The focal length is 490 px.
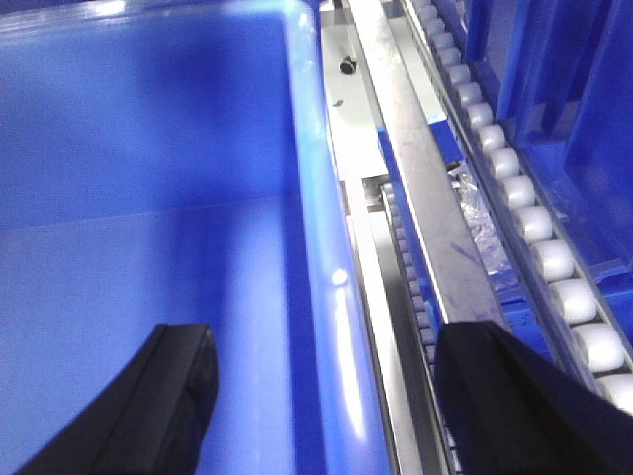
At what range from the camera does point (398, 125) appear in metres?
0.452

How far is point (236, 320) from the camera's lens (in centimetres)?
34.7

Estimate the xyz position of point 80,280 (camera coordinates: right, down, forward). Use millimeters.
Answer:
(-176, 44, 369)

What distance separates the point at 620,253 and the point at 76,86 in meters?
0.379

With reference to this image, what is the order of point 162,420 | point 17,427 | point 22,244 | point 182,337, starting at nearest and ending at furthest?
1. point 162,420
2. point 182,337
3. point 17,427
4. point 22,244

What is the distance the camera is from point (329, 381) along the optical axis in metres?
0.159

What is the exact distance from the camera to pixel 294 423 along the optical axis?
306 mm

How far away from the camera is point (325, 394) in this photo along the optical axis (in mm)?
158

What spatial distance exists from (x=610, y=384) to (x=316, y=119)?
0.256 m

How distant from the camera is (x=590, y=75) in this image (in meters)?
0.351

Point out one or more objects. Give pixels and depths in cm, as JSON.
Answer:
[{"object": "roller track", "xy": [514, 198], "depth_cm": 42.0}]

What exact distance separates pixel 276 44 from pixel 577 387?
250mm

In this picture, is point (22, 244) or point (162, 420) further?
point (22, 244)

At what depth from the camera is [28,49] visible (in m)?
0.277

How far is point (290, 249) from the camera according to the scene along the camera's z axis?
380 mm

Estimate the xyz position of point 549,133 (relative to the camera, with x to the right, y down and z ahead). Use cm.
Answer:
(20.8, -8.0, 43.7)

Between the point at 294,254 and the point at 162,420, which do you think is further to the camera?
the point at 294,254

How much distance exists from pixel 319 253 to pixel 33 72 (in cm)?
21.8
